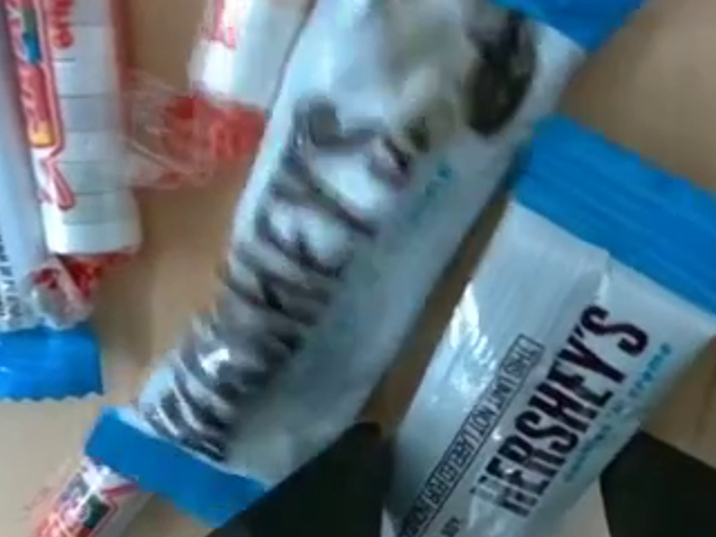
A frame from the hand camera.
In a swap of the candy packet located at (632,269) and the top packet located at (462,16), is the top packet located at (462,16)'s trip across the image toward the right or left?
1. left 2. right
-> 2.
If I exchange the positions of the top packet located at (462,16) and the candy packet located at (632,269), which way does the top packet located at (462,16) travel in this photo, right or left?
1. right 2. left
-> 1.
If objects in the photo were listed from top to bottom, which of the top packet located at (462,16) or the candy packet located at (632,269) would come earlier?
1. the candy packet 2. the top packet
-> 2.
